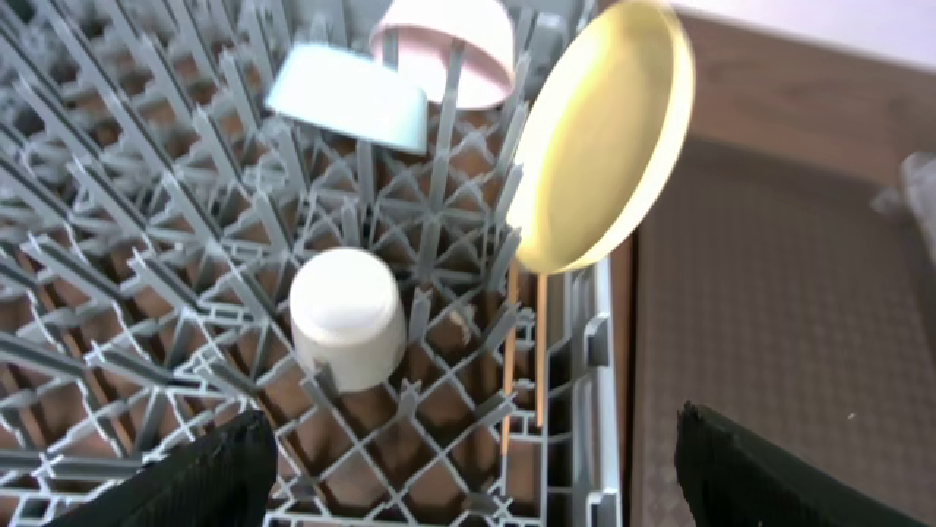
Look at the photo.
1. Test item: indicate whether the cup seen at <345, 308> is located left or right of the gripper.
left
2. For the next grasp on the thin wooden chopstick seen at <508, 375>, shift left or shift right?
right
3. Please estimate how far the thin wooden chopstick seen at <508, 375> lies ahead of the gripper tips along its pointing axis.
19.8 centimeters
4. how far ahead of the gripper tips is the cup seen at <345, 308> along its axis
14.1 centimeters
